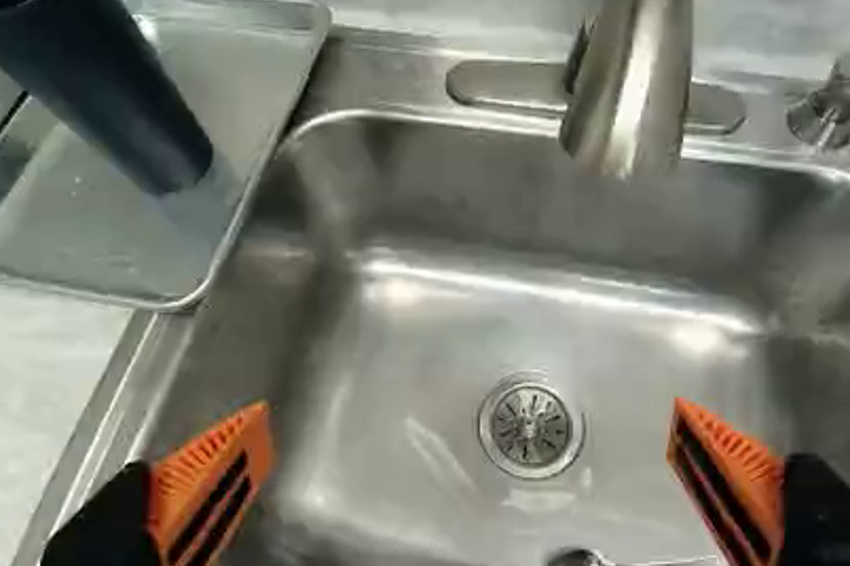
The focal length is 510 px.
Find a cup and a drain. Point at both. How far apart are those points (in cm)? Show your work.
Cup: pixel (87, 68), depth ~ 30.6 cm
Drain: pixel (531, 427), depth ~ 54.7 cm
Difference in the image plane ~ 41.2 cm
Depth difference = 54.7 - 30.6 = 24.1 cm
Distance = sqrt(difference in the image plane**2 + depth difference**2) = sqrt(41.2**2 + 24.1**2) = 47.7 cm
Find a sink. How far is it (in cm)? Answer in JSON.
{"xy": [404, 341], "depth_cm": 58.2}
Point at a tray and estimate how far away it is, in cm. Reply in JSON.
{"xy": [75, 229], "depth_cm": 40.2}
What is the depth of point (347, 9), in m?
0.502
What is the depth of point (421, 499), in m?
0.518
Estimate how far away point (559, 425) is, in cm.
54.7
